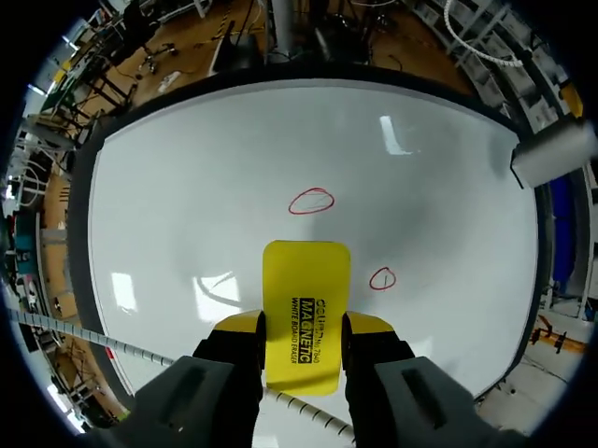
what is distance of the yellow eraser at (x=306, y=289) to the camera About 4.1 inches from the camera.
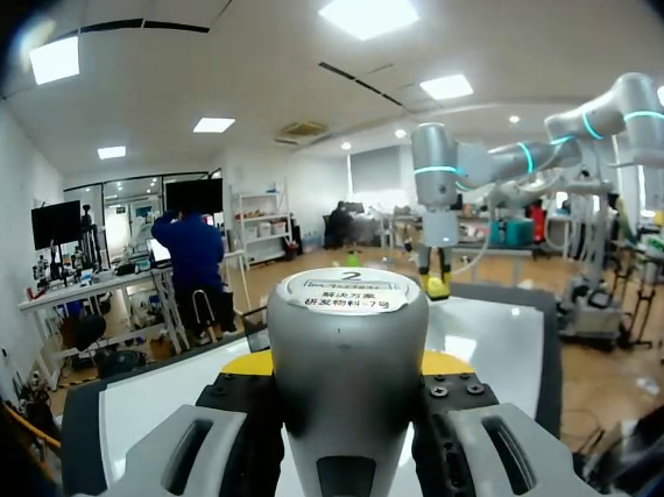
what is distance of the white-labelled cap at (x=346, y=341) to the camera About 2.6 inches from the camera.
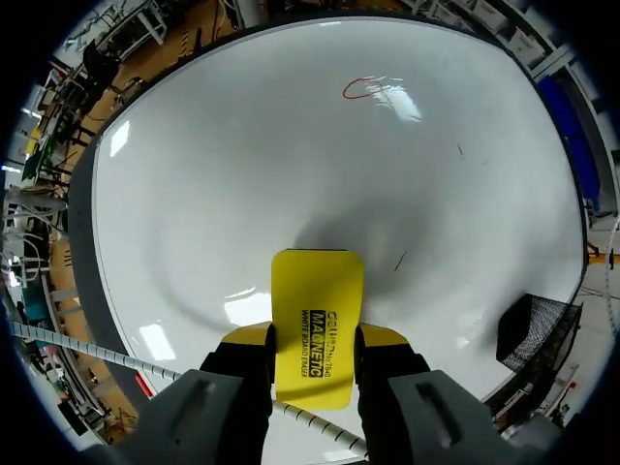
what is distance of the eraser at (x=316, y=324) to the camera About 3.9 inches from the camera.
